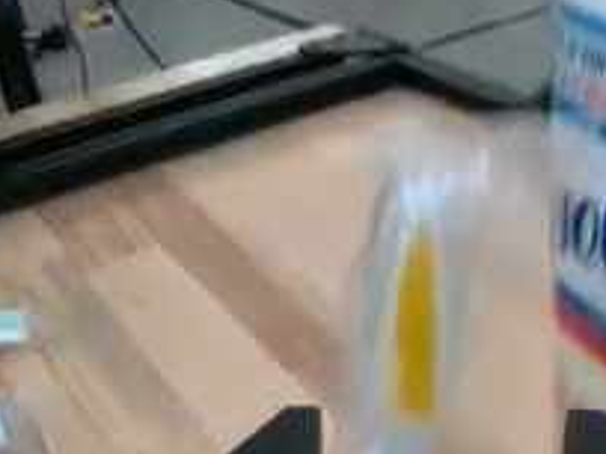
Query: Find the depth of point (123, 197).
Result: 581 millimetres.
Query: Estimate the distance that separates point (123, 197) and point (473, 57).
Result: About 2982 millimetres apart.
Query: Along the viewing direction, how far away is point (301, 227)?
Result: The depth is 516 millimetres.
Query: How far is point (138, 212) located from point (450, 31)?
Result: Straight line: 3271 millimetres.
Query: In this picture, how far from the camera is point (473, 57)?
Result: 3419 millimetres, roughly.
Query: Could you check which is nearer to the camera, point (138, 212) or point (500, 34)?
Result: Point (138, 212) is closer to the camera.
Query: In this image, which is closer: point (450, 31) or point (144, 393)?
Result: Should be point (144, 393).
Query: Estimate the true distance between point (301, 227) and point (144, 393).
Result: The distance is about 149 millimetres.
